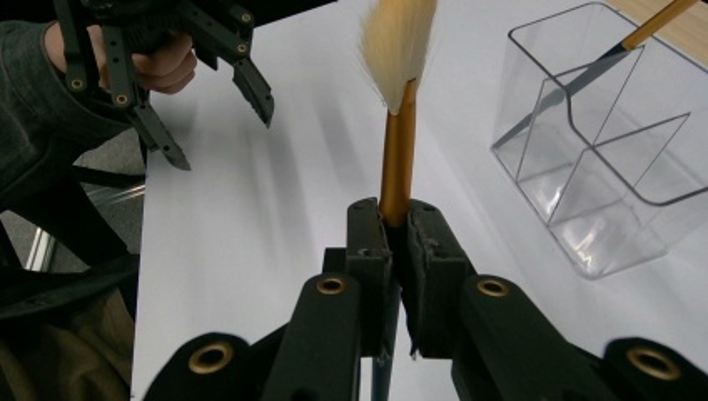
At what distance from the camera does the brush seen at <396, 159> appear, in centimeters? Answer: approx. 9.2 cm
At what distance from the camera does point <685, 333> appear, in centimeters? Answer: approx. 20.0 cm
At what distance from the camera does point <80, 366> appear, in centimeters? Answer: approx. 31.8 cm
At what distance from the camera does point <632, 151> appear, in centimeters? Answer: approx. 19.2 cm
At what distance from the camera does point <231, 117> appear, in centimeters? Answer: approx. 38.1 cm
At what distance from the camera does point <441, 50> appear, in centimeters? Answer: approx. 37.9 cm
